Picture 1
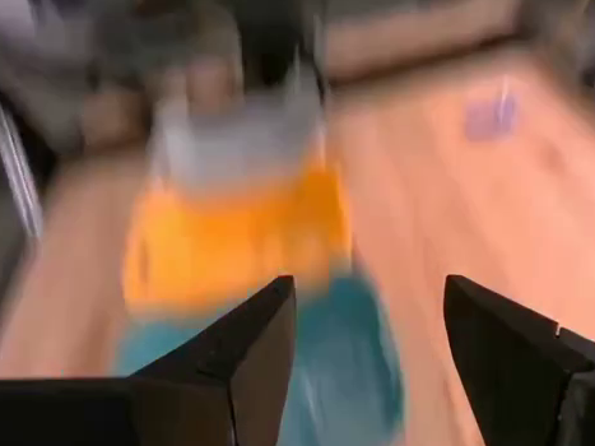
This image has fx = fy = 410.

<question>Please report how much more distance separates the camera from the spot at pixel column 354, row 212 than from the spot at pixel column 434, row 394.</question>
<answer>140 millimetres.</answer>
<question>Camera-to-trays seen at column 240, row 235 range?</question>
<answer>463 millimetres.</answer>
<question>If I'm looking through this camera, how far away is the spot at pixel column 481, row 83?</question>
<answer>546 millimetres.</answer>
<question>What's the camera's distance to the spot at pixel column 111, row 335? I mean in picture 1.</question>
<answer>438 millimetres.</answer>
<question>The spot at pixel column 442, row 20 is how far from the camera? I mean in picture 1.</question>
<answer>659 millimetres.</answer>
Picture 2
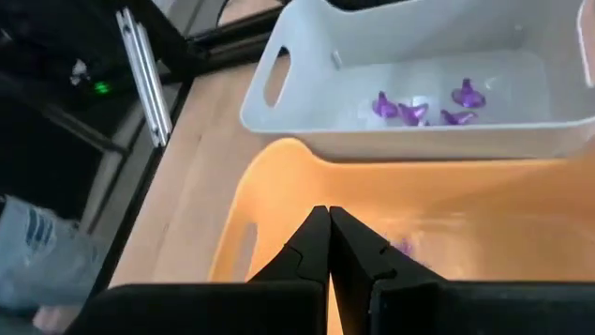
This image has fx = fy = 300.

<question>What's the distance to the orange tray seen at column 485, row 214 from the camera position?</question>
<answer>180 millimetres.</answer>
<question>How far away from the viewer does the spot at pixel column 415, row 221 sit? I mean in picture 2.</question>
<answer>196 millimetres.</answer>
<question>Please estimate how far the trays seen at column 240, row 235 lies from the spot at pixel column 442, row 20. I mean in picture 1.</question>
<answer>503 millimetres.</answer>
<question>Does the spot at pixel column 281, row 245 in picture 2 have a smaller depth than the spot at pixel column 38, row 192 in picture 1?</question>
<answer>Yep.</answer>
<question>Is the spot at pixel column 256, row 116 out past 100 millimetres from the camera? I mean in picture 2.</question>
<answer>Yep.</answer>
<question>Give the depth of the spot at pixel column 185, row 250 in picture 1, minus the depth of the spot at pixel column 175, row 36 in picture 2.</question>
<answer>88 millimetres.</answer>
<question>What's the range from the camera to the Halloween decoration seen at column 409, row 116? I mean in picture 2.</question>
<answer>238 millimetres.</answer>
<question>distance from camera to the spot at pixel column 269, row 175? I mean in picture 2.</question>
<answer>179 millimetres.</answer>
